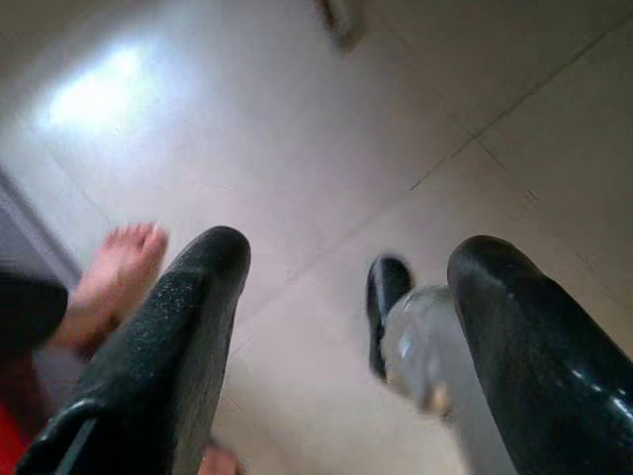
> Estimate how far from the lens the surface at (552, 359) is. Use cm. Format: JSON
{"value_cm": 6.0}
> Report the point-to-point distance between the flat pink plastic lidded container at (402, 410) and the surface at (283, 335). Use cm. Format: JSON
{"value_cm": null}
